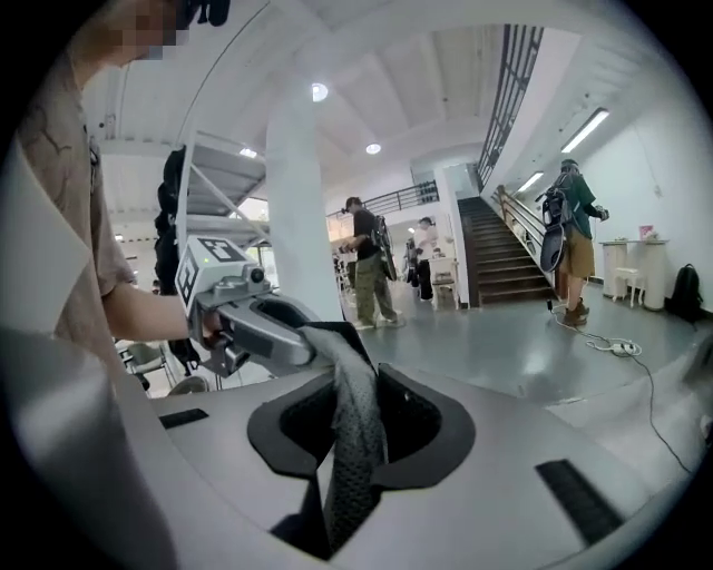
- the surface at (396, 163) depth estimate: 614 centimeters
- the surface at (400, 347) depth estimate: 152 centimeters
- the surface at (421, 279) depth estimate: 304 centimeters
